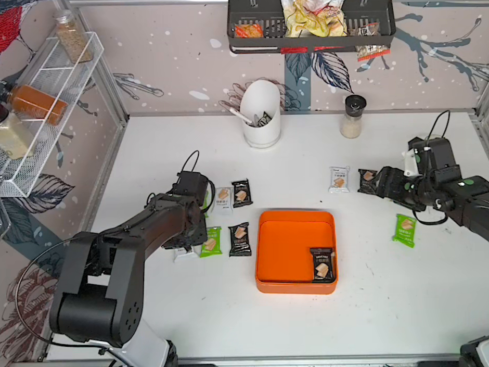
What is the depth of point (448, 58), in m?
1.16
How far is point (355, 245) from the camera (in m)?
0.93
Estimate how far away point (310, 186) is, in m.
1.03
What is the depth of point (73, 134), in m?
1.01
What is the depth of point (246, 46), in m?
0.91
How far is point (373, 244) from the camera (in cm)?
93.0
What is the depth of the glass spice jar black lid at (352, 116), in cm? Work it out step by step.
Physical span ≈ 13.5 cm
Endpoints: (349, 138), (356, 94)
Apparent span = √((356 − 349)² + (138 − 94)²) = 45 px
Focal length ≈ 380 px
Depth = focal length × physical span / apparent span = 380 × 13.5 / 45 = 114.0 cm
